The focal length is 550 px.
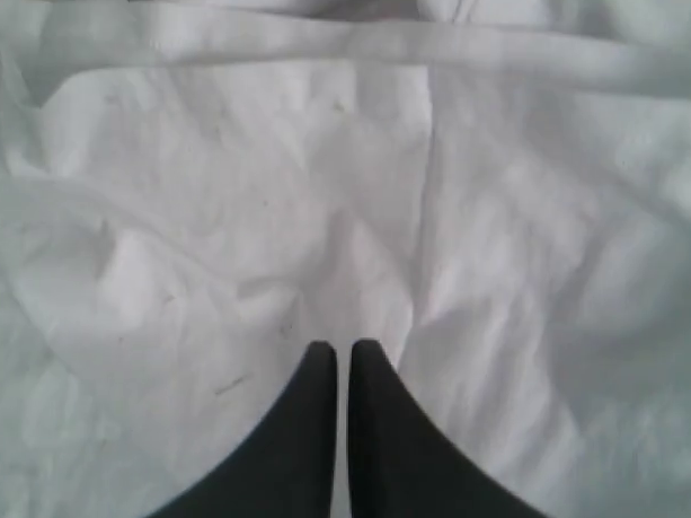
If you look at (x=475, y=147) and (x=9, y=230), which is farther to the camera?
(x=9, y=230)

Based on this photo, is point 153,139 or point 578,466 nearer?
point 578,466

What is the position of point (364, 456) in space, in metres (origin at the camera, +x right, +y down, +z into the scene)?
(0.003, 0.027, 0.079)

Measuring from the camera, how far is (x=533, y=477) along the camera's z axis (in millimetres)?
179

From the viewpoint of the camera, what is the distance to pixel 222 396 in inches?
9.59

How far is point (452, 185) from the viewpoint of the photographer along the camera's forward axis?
7.87 inches

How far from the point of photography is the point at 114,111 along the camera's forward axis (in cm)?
25.4

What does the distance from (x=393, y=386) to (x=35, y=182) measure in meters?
0.244

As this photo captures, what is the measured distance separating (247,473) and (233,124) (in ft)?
0.638

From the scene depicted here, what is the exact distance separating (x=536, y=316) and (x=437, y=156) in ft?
0.218

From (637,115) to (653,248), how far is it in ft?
0.141

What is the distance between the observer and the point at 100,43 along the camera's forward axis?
252mm

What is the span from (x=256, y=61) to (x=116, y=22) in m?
0.067

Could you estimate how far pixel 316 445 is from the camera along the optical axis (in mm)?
78

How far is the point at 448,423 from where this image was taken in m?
0.189

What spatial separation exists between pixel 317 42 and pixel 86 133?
0.118 meters

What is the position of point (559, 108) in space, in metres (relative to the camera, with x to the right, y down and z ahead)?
(0.072, -0.050, 0.185)

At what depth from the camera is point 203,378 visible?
0.248 m

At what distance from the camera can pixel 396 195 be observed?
21.4 centimetres

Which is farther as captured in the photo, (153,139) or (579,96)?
(153,139)

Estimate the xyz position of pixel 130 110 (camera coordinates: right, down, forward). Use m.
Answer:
(-0.098, -0.068, 0.252)
